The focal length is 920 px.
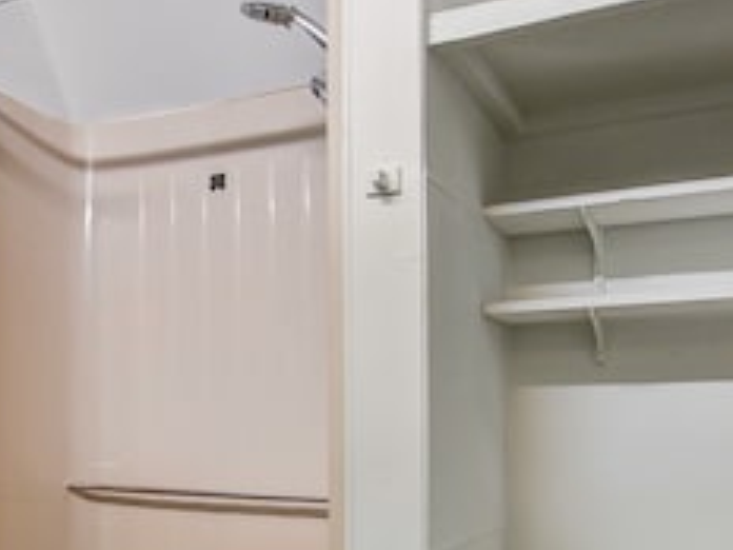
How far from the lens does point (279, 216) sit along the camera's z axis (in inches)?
98.9

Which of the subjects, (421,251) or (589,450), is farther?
(589,450)

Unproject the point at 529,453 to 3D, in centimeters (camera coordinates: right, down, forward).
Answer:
(33, 39, 206)

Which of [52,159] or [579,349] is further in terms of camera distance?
[52,159]

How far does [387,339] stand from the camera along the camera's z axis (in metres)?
1.56

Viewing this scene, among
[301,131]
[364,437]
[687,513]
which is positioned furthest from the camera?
[301,131]

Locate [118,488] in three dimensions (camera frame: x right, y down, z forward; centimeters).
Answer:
(-71, 61, 251)

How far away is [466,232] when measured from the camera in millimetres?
1832

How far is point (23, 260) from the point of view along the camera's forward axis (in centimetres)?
248

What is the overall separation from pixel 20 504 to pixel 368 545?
1268 mm

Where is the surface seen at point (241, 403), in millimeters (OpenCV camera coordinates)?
(-342, 348, 2471)

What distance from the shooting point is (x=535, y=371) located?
6.84 ft

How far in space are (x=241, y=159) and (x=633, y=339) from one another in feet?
3.64

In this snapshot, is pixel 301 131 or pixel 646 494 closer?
pixel 646 494

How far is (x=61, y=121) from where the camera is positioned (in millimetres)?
2668

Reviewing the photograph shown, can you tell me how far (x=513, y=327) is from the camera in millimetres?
2107

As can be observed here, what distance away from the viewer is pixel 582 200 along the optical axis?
6.00ft

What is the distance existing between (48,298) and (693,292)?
5.37 feet

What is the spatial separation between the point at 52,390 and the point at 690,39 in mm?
1738

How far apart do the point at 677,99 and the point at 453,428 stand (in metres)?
0.85

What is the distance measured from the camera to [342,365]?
1576mm

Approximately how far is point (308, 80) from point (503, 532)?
1.24 meters

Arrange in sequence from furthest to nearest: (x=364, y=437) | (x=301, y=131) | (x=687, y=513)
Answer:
(x=301, y=131) → (x=687, y=513) → (x=364, y=437)
